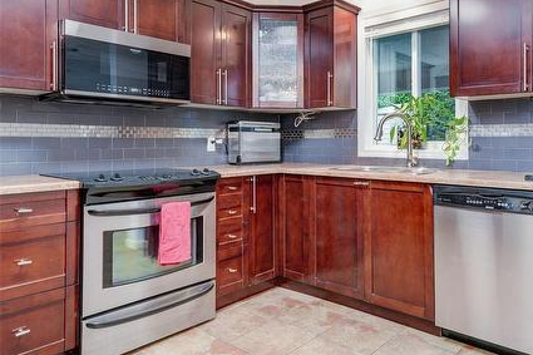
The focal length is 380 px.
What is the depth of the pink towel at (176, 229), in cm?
232.8
